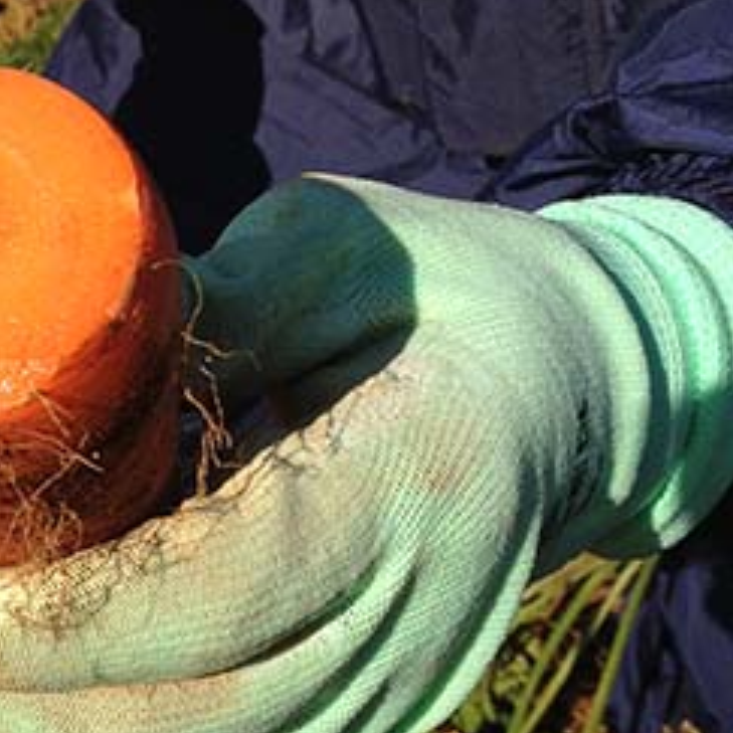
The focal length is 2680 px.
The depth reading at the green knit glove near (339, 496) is 496 millimetres.
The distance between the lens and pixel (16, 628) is 486 millimetres.
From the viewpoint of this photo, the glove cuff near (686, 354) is 546 millimetres away.
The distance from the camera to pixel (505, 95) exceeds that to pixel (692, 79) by 125 millimetres.
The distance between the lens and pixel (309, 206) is 516 millimetres.
